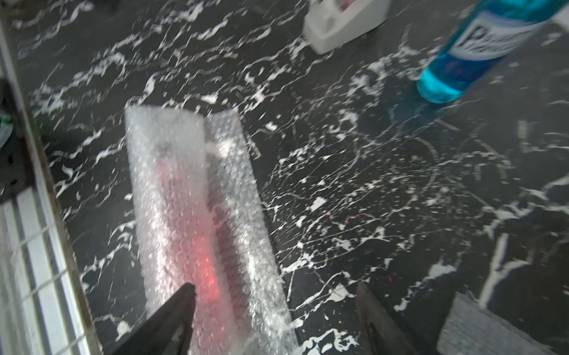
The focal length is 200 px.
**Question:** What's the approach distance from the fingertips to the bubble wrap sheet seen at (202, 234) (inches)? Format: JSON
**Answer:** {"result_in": 3.7}

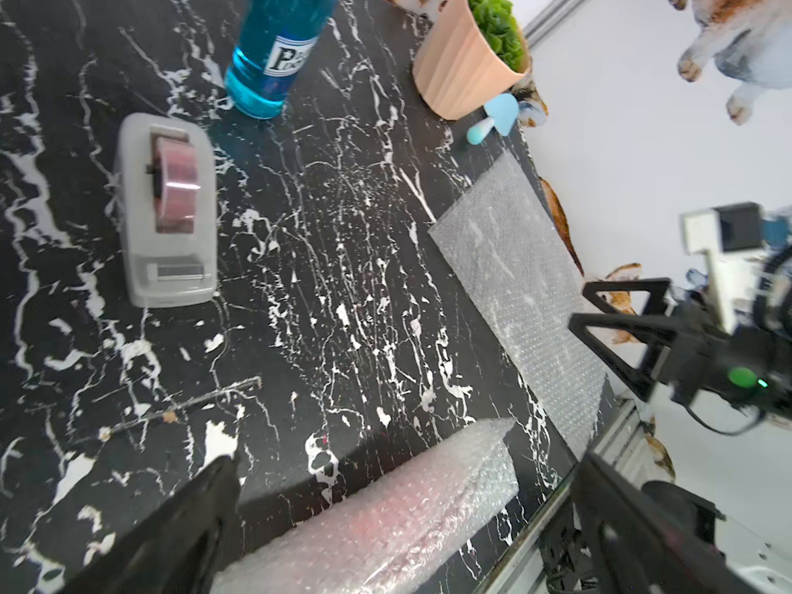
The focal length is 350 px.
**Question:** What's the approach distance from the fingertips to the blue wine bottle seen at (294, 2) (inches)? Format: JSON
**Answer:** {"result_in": 9.2}

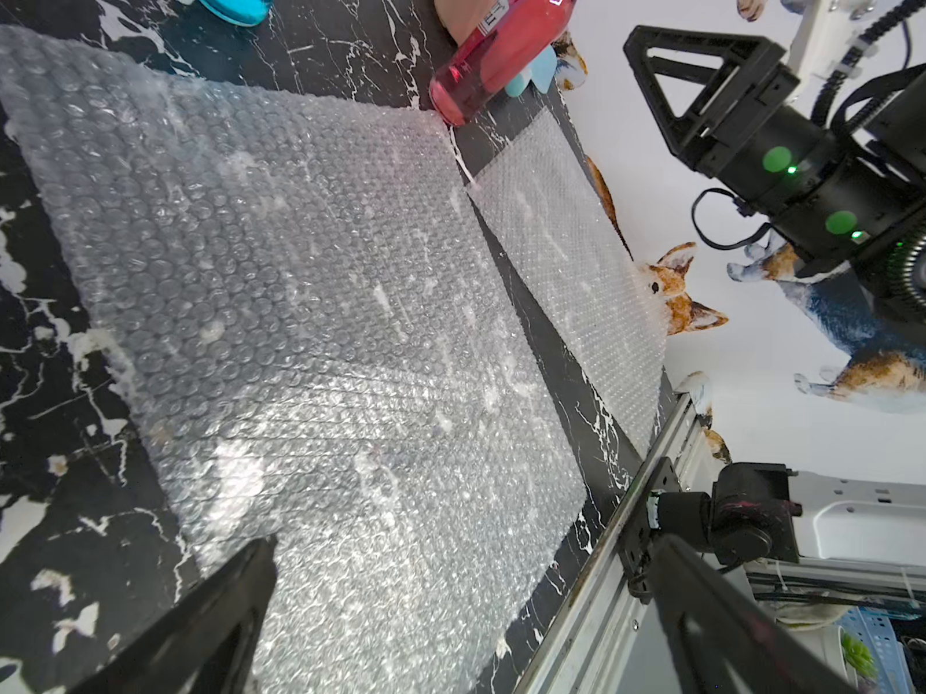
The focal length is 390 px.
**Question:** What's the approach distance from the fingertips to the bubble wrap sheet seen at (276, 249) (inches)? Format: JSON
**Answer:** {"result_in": 7.0}

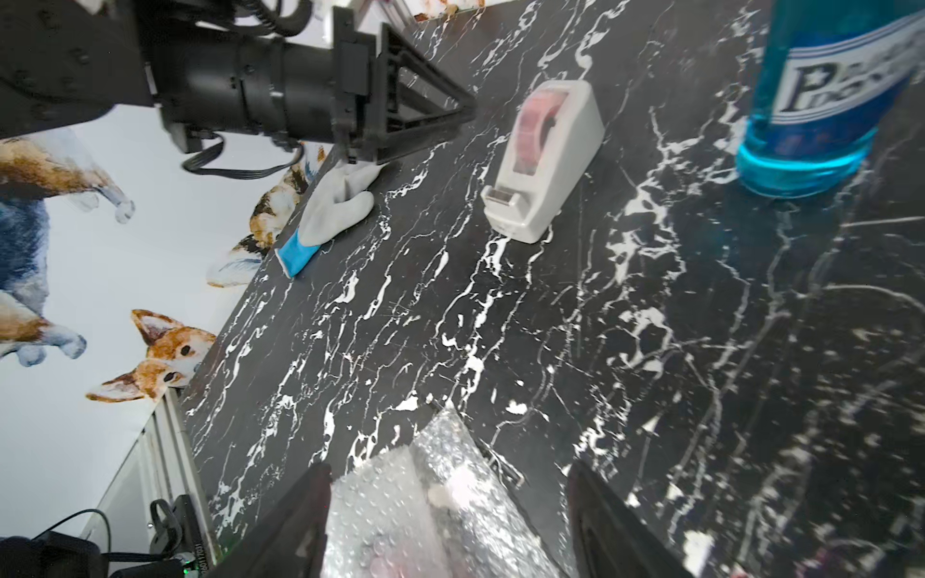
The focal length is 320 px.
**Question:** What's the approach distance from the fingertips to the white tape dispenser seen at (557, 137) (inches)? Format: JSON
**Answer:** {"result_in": 8.3}

